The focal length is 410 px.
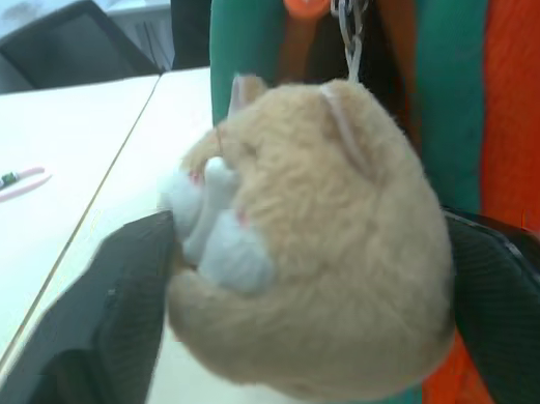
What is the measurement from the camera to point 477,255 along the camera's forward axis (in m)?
0.076

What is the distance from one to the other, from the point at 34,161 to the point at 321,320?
1.638ft

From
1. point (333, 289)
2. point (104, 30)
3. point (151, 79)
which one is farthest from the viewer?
point (104, 30)

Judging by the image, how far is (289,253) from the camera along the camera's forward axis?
7.2cm

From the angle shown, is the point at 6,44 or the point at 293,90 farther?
the point at 6,44

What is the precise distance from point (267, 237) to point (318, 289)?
13 mm

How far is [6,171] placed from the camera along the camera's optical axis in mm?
461

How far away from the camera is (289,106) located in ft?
0.265

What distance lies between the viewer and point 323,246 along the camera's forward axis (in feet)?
0.239

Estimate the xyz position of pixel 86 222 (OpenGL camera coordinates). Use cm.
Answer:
(-17.1, -1.9, -37.5)

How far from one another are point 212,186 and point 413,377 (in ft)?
0.176

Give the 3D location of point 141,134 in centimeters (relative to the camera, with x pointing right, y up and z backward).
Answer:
(-16.0, 8.5, -50.2)

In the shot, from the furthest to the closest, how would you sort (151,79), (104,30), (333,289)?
1. (104,30)
2. (151,79)
3. (333,289)

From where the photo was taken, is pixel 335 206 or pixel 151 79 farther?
pixel 151 79

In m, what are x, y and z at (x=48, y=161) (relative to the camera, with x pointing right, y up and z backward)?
(-0.261, 0.048, -0.469)

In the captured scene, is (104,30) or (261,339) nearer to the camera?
(261,339)

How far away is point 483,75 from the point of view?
85 millimetres

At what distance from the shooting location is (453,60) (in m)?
0.087

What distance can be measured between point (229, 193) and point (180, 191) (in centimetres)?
1.5

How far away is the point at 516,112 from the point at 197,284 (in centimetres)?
7.4

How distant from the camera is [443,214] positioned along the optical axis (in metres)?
0.083

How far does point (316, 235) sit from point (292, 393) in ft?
0.111

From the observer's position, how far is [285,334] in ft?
0.238
